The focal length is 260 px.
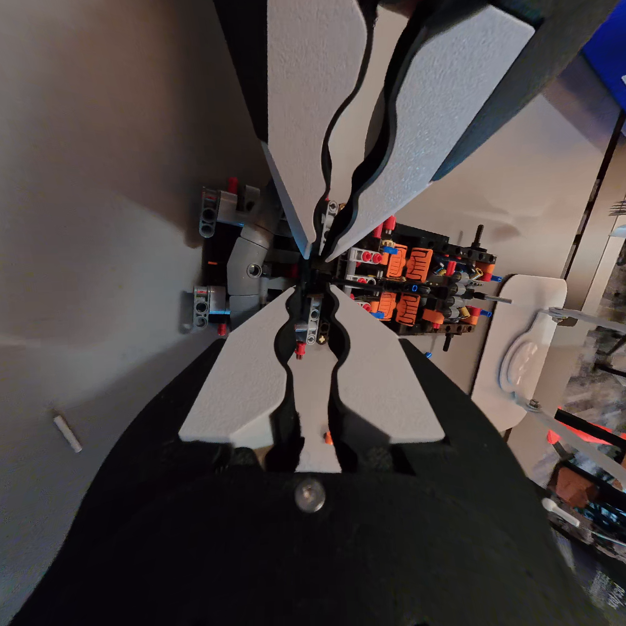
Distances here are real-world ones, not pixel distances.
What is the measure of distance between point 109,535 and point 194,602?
2.2 cm

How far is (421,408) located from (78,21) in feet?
0.63

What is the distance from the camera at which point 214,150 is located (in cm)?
13.9

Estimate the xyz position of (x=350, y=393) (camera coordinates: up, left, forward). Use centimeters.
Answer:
(-2.3, -1.1, 7.4)

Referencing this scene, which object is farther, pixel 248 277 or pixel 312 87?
pixel 248 277

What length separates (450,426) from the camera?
66mm

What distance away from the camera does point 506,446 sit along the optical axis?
2.44 inches

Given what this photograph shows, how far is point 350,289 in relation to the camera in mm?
163

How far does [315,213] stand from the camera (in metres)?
0.11

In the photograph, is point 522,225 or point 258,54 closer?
point 258,54

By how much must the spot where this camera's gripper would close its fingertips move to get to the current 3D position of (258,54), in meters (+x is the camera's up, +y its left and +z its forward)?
(0.053, 0.015, -0.084)

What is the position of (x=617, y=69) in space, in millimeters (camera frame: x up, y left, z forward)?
(243, -304, 263)

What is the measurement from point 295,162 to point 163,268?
0.10 m

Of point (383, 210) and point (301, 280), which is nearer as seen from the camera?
point (383, 210)

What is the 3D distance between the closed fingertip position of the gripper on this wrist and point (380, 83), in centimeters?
14.4

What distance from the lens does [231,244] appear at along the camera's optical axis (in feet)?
0.48

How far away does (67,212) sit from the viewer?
11.9cm

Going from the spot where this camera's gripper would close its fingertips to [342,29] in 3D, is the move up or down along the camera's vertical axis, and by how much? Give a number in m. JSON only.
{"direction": "up", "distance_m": 0.054}

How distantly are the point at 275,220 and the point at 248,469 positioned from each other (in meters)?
0.11

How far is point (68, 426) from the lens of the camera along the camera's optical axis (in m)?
0.14

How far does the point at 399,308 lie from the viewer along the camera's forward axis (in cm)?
20.1

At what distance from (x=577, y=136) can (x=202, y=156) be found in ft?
1.31

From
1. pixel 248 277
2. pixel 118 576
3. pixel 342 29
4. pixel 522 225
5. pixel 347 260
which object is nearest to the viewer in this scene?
pixel 118 576

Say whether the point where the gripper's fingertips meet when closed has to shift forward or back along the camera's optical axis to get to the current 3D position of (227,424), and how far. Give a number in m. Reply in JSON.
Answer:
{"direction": "back", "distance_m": 0.087}

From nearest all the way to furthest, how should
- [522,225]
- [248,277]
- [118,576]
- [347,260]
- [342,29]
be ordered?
[118,576]
[342,29]
[248,277]
[347,260]
[522,225]

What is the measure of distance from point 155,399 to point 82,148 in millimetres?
121

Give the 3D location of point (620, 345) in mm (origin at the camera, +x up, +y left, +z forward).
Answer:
(-338, -3235, 2764)
